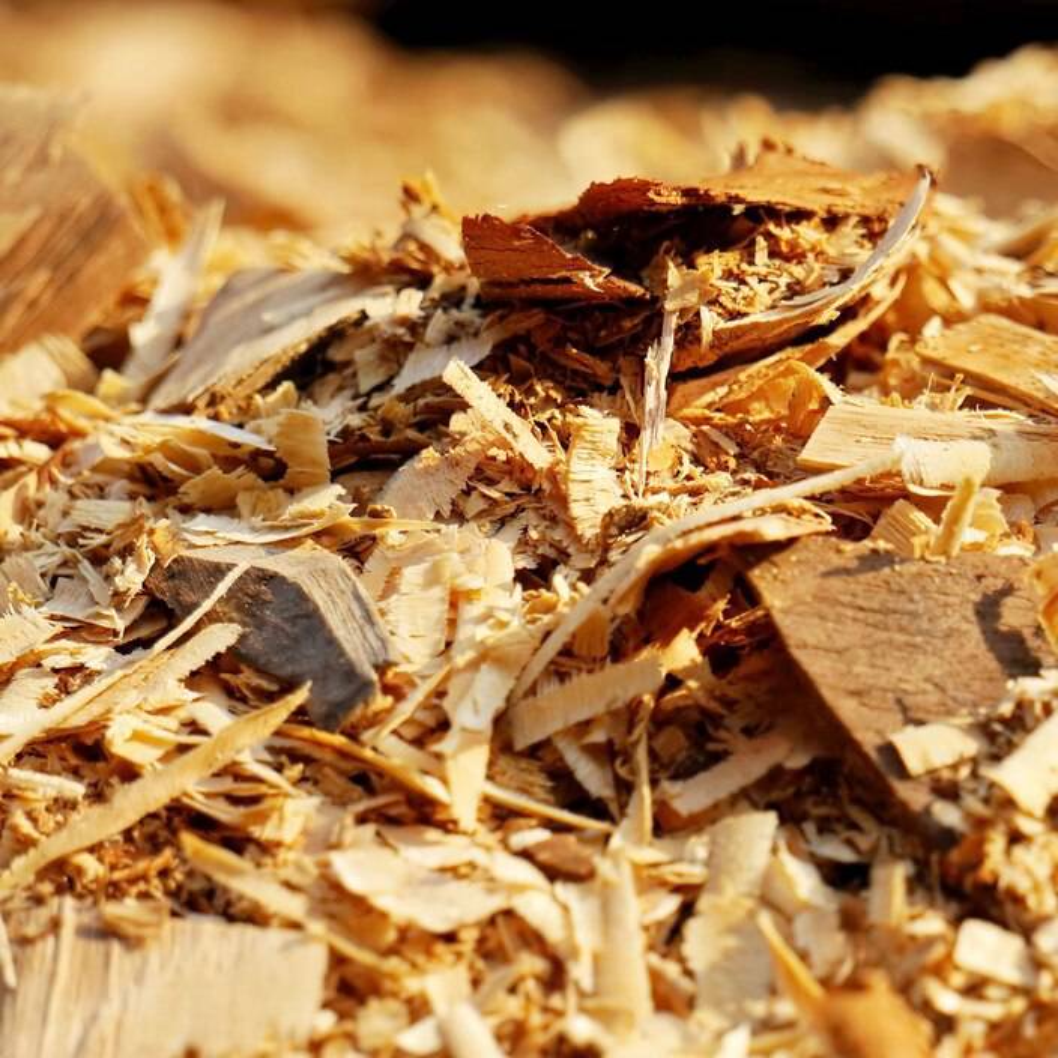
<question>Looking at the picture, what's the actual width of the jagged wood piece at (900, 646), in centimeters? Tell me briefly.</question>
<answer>The jagged wood piece at (900, 646): about 3.8 cm.</answer>
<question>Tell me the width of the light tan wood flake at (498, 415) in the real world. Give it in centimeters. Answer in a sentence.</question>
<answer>That'd be about 0.4 cm.</answer>
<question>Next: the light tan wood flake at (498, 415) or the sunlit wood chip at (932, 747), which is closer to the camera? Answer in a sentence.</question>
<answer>That would be the sunlit wood chip.</answer>
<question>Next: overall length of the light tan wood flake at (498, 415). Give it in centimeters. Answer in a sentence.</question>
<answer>That's around 2.0 cm.</answer>
